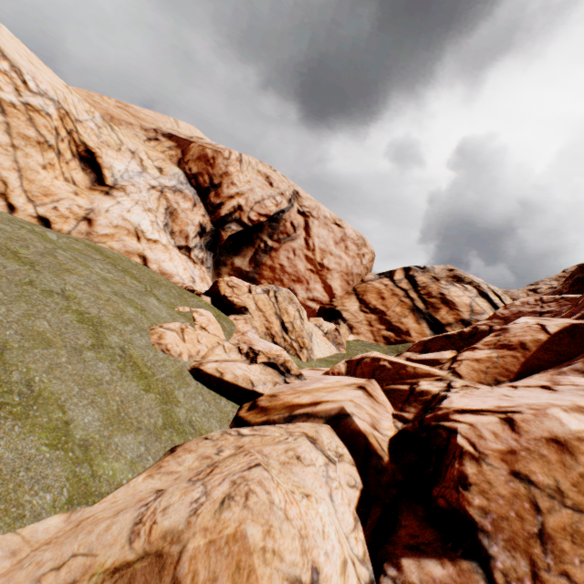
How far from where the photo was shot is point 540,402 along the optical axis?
300 inches

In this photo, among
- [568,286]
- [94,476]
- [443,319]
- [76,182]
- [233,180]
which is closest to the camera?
[94,476]

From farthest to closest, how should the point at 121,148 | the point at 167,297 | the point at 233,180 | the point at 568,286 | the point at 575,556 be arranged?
the point at 568,286 > the point at 233,180 > the point at 121,148 > the point at 167,297 > the point at 575,556

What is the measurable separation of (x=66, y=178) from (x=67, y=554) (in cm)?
2294

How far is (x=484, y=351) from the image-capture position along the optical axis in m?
13.7

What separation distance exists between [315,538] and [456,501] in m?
3.15

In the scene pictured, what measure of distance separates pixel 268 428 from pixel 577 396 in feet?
28.1

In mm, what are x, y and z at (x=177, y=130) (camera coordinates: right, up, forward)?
(-13065, 18374, 33312)

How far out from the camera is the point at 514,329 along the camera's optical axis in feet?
47.4

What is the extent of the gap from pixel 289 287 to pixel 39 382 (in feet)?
91.6

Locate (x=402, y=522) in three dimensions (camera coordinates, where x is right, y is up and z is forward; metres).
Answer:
(2.47, -5.14, 6.52)

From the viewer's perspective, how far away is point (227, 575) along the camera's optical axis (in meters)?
4.08

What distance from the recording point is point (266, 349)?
591 inches

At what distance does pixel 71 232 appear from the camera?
1942cm

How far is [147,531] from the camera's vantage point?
4590mm

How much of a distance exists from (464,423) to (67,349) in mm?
11320

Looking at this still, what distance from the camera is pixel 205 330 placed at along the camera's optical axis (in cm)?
1573

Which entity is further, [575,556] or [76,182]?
[76,182]

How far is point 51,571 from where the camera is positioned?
4.18 meters

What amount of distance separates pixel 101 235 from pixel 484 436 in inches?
935

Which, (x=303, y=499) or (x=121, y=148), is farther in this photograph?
(x=121, y=148)

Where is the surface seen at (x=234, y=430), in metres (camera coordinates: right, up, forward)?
(-1.71, -4.15, 8.77)

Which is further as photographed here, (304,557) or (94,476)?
(94,476)
